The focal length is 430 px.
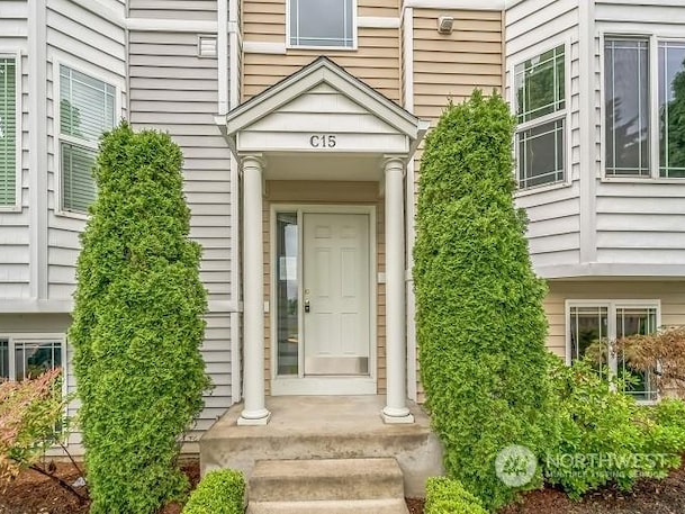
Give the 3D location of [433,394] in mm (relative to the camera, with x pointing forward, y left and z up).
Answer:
(3513, -742, -1120)

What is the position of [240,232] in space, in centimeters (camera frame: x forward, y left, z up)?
(477, 114, 28)

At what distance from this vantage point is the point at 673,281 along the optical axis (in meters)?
4.76

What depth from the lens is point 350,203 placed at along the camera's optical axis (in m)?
5.05

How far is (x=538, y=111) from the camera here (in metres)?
4.64

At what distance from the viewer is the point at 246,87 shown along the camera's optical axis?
16.4 ft

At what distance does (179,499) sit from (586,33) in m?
5.53

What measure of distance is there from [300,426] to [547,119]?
155 inches

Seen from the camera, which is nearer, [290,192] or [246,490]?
[246,490]

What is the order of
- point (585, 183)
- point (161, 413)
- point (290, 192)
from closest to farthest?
point (161, 413), point (585, 183), point (290, 192)

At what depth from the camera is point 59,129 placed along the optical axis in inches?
159

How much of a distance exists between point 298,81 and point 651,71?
3.50 metres

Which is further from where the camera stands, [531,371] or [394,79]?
[394,79]

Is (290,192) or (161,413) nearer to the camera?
(161,413)

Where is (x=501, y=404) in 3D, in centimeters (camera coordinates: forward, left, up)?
(323, -119, -110)

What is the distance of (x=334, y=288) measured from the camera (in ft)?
16.8

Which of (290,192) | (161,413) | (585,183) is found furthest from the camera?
(290,192)

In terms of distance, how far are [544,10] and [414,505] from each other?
496cm

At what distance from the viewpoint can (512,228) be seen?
336 centimetres

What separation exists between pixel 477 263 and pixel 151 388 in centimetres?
264

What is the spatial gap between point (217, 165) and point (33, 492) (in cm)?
342

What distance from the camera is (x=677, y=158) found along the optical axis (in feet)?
14.2

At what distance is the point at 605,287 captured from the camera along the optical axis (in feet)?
15.5
